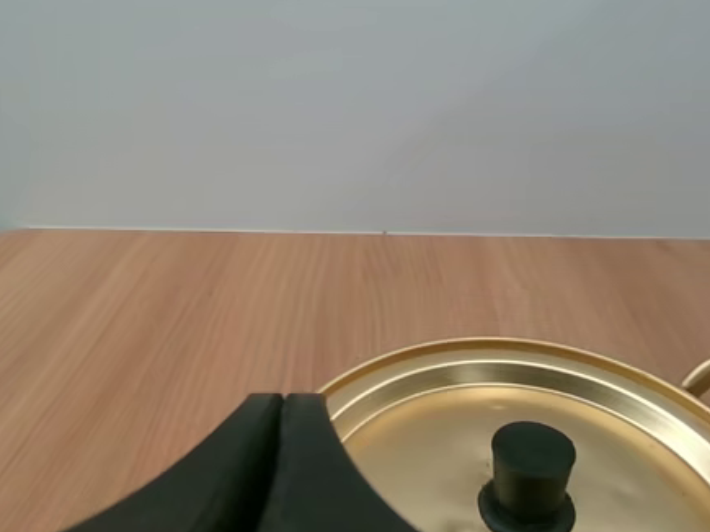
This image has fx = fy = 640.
measured depth of the lid seen at (588, 509) ... 19.0 centimeters
measured depth of point (634, 92) ... 43.2 centimeters
distance from point (17, 20) to the lid seen at (588, 509) ... 45.9 centimeters
camera-to-point (46, 322) distance ... 40.8 centimeters
distant one of point (100, 410), point (516, 416) ... point (100, 410)
point (150, 64) depth value ... 44.4 centimeters
point (173, 400) z-depth ... 34.2 centimeters
line length point (100, 410) to point (516, 416) ... 22.4 centimeters
